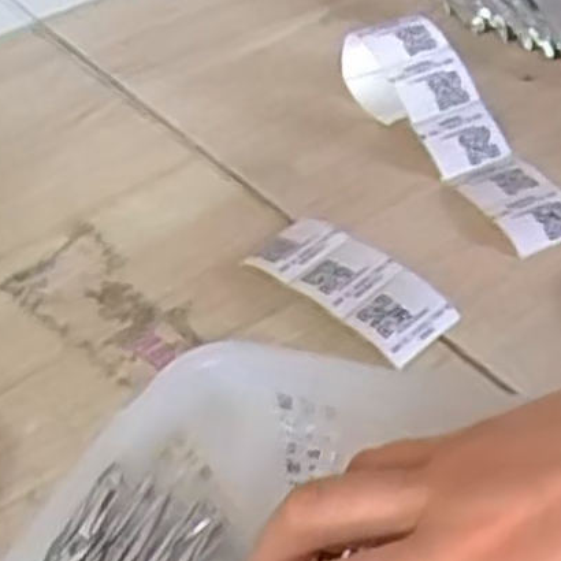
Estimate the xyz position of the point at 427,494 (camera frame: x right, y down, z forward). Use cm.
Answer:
(4.1, 6.0, 28.0)

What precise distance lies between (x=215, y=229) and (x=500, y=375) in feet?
0.636

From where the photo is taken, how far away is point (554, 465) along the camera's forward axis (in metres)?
0.271

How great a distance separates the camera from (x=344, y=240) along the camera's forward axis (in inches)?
22.58

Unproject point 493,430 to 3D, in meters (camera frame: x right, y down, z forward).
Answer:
(0.063, 0.044, 0.294)

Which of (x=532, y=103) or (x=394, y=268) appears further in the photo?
(x=532, y=103)

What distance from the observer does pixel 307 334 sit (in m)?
0.533

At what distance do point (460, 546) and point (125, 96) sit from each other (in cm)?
51.1

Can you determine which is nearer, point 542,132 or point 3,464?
point 3,464

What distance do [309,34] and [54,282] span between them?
0.972 feet

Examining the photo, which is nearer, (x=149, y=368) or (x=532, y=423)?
(x=532, y=423)

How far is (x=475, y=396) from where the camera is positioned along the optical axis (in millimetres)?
495

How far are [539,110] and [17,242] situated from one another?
1.108 ft

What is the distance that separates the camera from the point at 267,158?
65.1 cm

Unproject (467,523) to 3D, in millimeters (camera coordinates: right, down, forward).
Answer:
(50, 66, 268)

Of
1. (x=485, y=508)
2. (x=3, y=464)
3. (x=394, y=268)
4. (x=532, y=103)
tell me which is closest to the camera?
(x=485, y=508)

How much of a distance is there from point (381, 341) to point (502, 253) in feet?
0.322

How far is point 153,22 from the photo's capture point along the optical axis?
2.563 feet

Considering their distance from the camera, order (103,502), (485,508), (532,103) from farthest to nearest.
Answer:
(532,103)
(103,502)
(485,508)

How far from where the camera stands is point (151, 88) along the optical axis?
0.719 metres

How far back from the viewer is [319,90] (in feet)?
2.292

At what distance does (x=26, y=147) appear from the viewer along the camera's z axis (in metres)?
0.683

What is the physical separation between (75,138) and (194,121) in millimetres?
77
